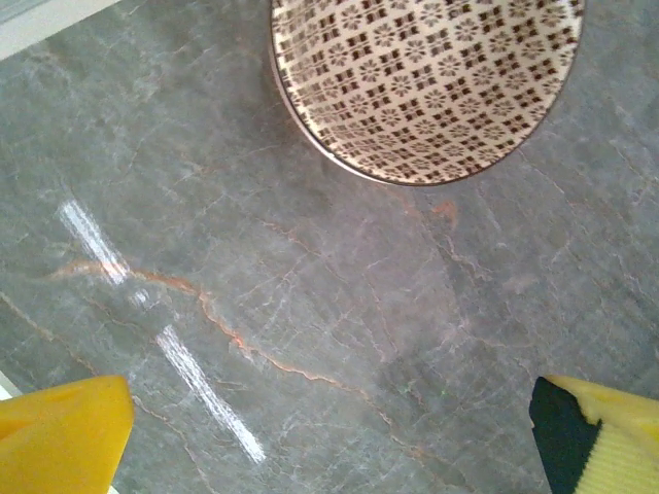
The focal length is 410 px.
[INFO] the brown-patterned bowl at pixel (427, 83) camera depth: 19.7 cm
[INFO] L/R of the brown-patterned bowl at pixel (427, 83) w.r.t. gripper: right
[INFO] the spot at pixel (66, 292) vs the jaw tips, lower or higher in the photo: higher
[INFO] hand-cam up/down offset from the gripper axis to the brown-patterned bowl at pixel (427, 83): up: 5.8 cm
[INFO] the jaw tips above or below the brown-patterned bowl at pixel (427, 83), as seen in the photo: below
